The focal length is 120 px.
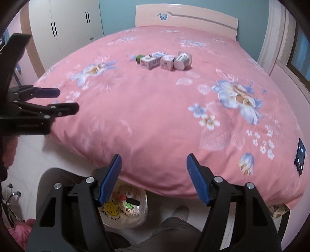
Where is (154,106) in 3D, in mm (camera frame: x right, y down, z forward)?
(2, -50, 285)

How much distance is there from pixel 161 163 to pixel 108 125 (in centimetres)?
14.7

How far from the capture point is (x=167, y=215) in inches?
21.63

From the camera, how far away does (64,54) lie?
1328 mm

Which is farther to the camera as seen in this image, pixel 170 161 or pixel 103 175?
pixel 170 161

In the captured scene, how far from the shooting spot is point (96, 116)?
0.902ft

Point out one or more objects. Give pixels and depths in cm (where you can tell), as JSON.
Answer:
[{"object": "bin", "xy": [124, 211], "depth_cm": 53.2}, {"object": "dark phone", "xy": [299, 156]}]

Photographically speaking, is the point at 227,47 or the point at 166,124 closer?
the point at 166,124

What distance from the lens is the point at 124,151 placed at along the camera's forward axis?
0.816ft

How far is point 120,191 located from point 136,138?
0.54 metres

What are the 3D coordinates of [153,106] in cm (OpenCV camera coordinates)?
(0.1, -5.0, 28.5)

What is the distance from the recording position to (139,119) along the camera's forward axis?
263 millimetres

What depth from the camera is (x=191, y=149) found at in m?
0.22

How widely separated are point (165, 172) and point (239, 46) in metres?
1.91

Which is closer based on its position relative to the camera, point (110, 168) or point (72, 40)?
point (110, 168)

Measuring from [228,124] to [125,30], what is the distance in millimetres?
1890

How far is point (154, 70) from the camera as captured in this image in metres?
0.41

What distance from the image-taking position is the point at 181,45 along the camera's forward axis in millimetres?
653
